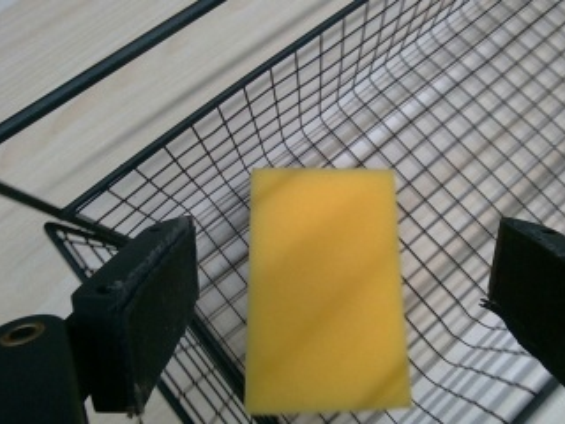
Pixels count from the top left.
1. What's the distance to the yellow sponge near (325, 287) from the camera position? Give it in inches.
6.6 inches
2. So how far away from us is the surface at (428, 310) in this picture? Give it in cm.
19.4 centimeters
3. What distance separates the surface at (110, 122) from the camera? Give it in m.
0.230 meters
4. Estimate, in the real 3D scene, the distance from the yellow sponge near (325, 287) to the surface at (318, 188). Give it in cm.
4.5 centimeters
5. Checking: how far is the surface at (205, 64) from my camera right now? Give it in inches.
9.3 inches
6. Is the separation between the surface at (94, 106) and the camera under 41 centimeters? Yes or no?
Yes
